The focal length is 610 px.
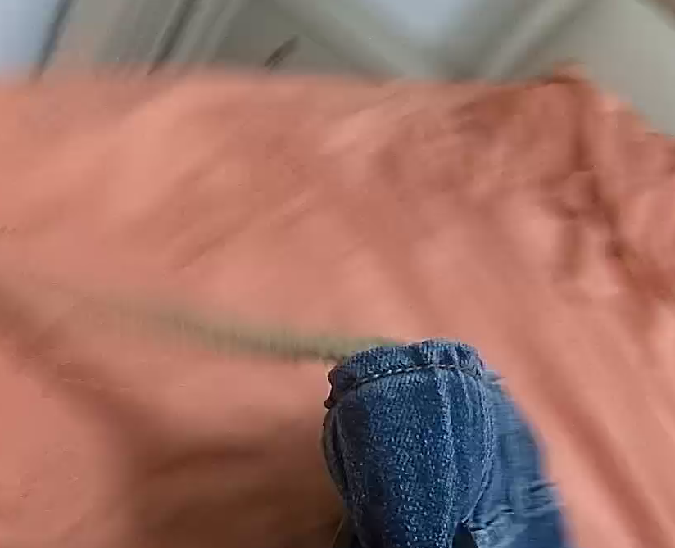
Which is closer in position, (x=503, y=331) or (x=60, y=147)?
(x=60, y=147)

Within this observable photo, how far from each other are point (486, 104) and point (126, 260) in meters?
0.705

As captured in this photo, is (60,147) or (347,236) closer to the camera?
(60,147)

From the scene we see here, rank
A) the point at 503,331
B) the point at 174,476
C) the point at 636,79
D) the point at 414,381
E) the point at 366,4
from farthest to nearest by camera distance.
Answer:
the point at 366,4 → the point at 636,79 → the point at 503,331 → the point at 174,476 → the point at 414,381

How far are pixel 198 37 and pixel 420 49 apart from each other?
448mm

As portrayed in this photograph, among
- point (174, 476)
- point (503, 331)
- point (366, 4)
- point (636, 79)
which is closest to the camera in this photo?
point (174, 476)

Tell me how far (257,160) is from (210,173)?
0.044 m

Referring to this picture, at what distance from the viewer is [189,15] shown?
3.569 ft

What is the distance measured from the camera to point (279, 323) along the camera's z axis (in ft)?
0.950

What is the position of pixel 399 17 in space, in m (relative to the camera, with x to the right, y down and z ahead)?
(0.126, -0.601, 1.332)

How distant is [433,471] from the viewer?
0.418 ft

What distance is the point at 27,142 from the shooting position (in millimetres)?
272

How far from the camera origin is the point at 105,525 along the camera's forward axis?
175 millimetres

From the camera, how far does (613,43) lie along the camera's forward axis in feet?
3.260

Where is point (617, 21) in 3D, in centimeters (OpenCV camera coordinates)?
(49.5, -49.4, 99.1)

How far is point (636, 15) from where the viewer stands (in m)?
0.974

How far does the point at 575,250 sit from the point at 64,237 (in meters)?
0.491

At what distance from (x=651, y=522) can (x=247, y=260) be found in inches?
11.30

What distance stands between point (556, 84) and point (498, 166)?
272 millimetres

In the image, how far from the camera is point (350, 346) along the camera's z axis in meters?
0.300

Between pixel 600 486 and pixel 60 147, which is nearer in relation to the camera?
pixel 60 147

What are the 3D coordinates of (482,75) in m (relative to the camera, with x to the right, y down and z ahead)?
(0.270, -0.397, 1.139)

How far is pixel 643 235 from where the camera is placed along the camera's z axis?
0.702m
